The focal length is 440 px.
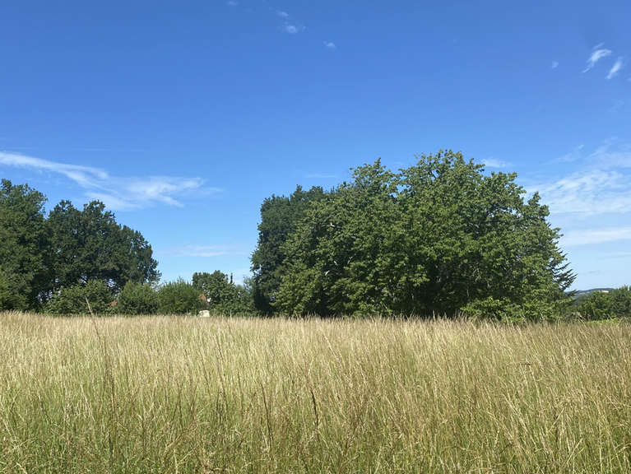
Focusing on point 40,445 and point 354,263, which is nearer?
point 40,445

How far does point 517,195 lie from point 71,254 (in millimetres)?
51112

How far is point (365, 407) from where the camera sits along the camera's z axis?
3495mm

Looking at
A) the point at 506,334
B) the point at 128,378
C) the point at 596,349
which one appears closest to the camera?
the point at 128,378

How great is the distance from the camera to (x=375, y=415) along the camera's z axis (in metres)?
3.47

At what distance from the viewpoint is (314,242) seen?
29604 millimetres

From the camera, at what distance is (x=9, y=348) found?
637 centimetres

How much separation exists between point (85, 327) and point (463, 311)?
15.2 meters

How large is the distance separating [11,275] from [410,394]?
150ft

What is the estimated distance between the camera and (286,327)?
10.8 m

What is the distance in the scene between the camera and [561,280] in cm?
3653

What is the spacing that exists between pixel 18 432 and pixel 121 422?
2.66 feet

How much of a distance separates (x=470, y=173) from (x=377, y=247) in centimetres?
635

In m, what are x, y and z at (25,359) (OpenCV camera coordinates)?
(-3.61, 1.52, 5.17)

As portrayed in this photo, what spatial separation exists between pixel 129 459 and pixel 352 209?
24818 millimetres

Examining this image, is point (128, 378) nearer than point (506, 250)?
Yes

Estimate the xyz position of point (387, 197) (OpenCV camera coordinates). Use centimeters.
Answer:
(409, -222, 2636)

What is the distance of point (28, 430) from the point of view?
3261 mm

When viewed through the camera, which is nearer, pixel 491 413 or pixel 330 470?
pixel 330 470

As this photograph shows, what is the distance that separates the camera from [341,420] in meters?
3.39

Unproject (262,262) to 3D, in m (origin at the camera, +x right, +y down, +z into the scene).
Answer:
(-5.96, 2.92, 48.28)

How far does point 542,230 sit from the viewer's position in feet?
75.3

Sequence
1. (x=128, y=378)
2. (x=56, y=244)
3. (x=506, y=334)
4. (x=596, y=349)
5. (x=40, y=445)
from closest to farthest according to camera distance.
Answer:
(x=40, y=445), (x=128, y=378), (x=596, y=349), (x=506, y=334), (x=56, y=244)
